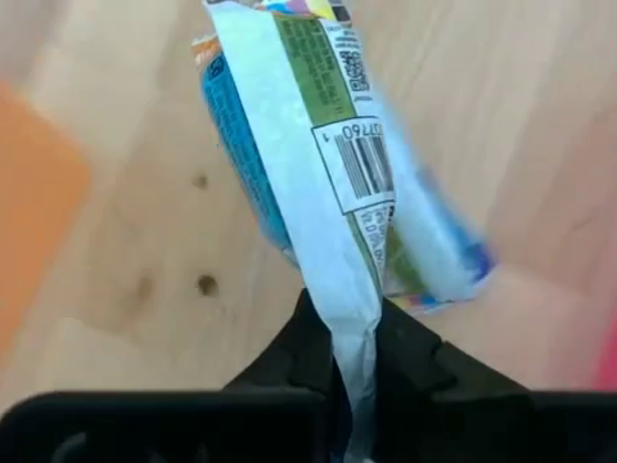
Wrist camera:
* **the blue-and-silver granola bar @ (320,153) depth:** 8.7 cm
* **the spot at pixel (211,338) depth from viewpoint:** 16.0 cm
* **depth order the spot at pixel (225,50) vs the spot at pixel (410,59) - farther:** The spot at pixel (410,59)
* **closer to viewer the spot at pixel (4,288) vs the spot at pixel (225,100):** The spot at pixel (225,100)
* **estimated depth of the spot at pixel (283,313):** 16.1 cm
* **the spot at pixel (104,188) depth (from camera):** 16.2 cm
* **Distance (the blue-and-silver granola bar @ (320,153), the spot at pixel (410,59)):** 10.4 cm
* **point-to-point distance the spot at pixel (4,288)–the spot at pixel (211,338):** 8.3 cm
